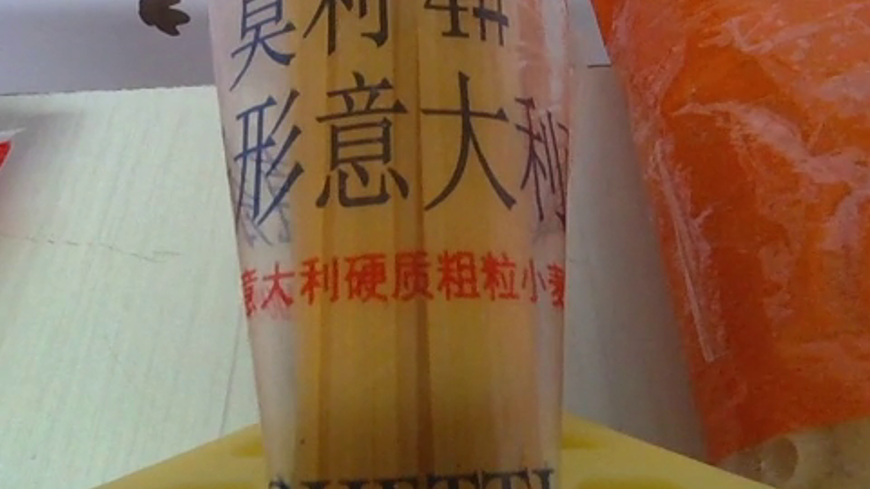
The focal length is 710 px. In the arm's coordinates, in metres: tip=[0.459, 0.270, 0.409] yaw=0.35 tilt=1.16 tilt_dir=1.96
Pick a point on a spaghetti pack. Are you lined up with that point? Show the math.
Spaghetti pack: pixel (388, 89)
Spot straight below the gripper: (417, 440)
Gap right in the image ≈ 0.002 m
Gap up in the image ≈ 0.009 m
Image right, in the arm's axes = (cos(yaw), sin(yaw)) = (cos(0.35), sin(0.35)) = (0.939, 0.343)
Image up, in the arm's axes = (-sin(yaw), cos(yaw)) = (-0.343, 0.939)
Move = gap right × image right + gap up × image up = 0.002 × (0.939, 0.343) + 0.009 × (-0.343, 0.939) = (-0.001, 0.009) m
Goal = tip + move = (0.459, 0.270) + (-0.001, 0.009) = (0.458, 0.279) m
Length of the move = √((-0.001)² + 0.009²) = 0.009 m
Lined up (within 0.02 m)? 0.009 < 0.02, so yes
